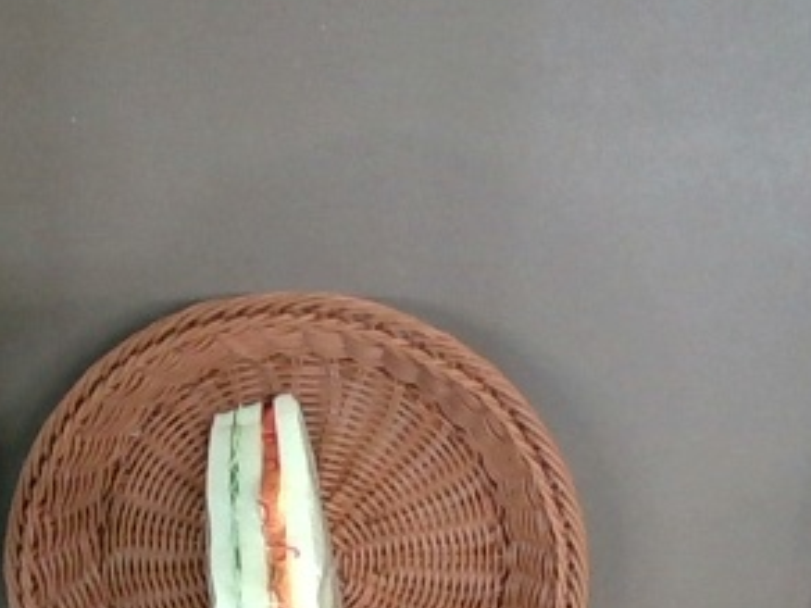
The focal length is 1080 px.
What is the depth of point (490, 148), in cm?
54.8
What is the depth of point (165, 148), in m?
0.547
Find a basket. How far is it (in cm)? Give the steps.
Pixel: (448, 498)
Opposite edges: (6, 566), (584, 566)
Span in pixels = 584 - 6 = 578 px
Real span: about 28.9 cm
Depth = focal length * real span / span in pixels = 1080 * 28.9 / 578 = 54.0 cm
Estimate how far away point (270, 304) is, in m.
0.512
